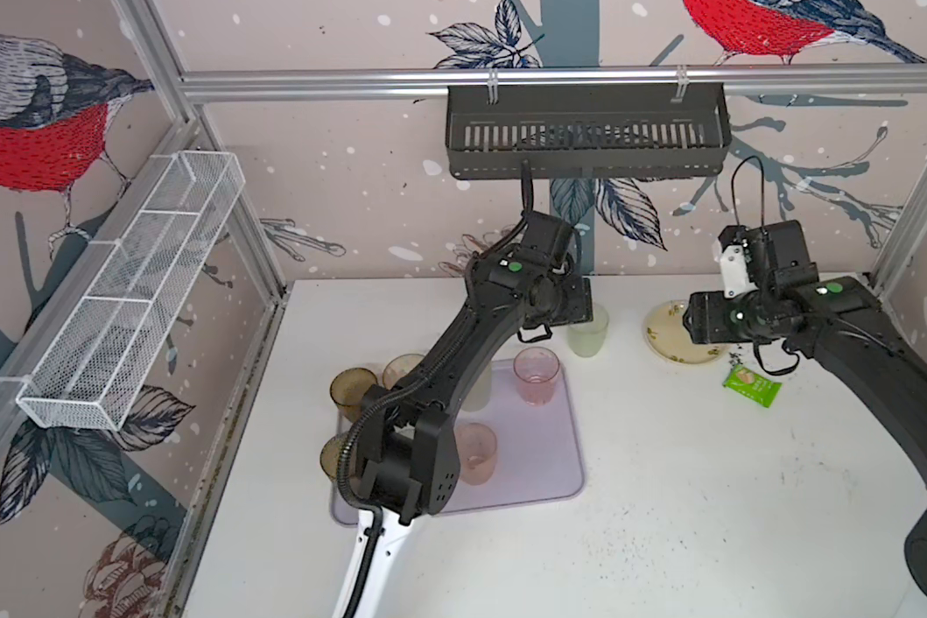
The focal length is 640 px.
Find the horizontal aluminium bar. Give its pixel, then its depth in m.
(806, 75), 0.929 m
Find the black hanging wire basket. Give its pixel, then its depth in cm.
(494, 131), 95.2 cm
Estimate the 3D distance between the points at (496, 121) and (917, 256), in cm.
81.1
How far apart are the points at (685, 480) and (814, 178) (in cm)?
57.3
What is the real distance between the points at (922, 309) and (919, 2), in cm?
51.0
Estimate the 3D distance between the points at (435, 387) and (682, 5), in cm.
65.5
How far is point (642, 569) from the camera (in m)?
0.88
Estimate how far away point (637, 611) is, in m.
0.85
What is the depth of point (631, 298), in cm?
123.0
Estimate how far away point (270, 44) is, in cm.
92.4
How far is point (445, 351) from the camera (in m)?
0.66
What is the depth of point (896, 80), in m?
0.94
